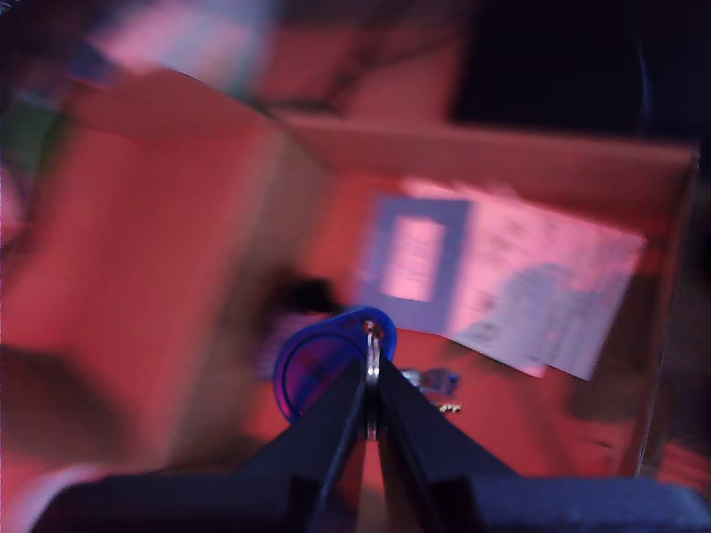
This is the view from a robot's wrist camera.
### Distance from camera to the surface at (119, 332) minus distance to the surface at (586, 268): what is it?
My estimate is 4.6 inches.

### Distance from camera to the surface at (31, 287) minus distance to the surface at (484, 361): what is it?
My estimate is 6.3 inches.

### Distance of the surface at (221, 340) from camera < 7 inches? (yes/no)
no

